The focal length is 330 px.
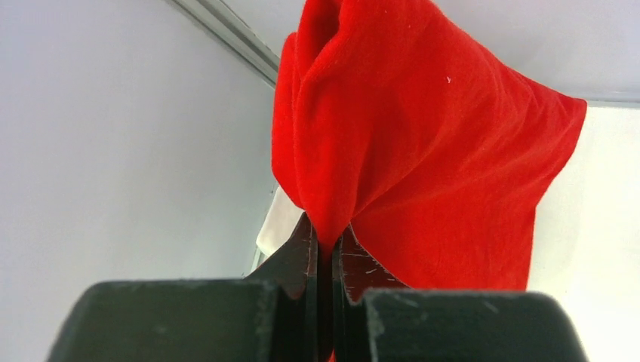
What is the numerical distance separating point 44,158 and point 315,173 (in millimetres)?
291

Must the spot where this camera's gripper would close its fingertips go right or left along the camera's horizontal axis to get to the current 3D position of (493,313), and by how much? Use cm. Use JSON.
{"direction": "right", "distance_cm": 1.6}

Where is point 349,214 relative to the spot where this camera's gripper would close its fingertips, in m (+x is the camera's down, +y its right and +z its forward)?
(-0.007, 0.009, -0.031)

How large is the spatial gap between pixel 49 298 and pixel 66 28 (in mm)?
245

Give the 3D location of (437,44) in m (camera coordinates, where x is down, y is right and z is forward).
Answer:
(-0.055, 0.045, 0.130)

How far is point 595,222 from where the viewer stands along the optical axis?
337mm

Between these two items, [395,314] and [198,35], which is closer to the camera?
[395,314]

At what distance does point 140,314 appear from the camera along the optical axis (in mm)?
31

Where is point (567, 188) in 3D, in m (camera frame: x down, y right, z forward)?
(0.009, 0.266, 0.354)

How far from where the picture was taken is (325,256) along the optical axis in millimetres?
97

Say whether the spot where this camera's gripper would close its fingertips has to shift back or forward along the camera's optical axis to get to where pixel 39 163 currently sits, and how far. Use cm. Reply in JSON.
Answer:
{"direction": "forward", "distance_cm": 12.8}

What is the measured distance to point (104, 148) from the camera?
320mm

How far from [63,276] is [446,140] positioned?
14.29 inches

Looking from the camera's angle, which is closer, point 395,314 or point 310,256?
point 395,314

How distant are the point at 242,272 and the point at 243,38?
0.36 metres

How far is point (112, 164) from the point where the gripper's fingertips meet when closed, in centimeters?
28.5

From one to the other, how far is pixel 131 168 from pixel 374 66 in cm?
32.0

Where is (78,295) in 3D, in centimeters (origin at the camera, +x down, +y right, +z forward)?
(11.5, -24.8, 32.4)

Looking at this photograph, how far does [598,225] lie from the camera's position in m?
0.34

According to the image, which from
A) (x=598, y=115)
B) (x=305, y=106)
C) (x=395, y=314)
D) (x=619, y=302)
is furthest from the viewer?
(x=598, y=115)

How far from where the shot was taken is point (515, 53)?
32.7cm

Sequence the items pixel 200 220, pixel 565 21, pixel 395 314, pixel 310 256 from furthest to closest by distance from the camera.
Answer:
pixel 200 220 → pixel 565 21 → pixel 310 256 → pixel 395 314

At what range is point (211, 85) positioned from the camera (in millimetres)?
419

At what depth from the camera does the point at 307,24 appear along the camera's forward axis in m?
0.12

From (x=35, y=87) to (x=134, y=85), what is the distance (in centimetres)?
8.3

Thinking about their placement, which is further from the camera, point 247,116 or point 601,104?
point 247,116

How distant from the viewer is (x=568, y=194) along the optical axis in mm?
352
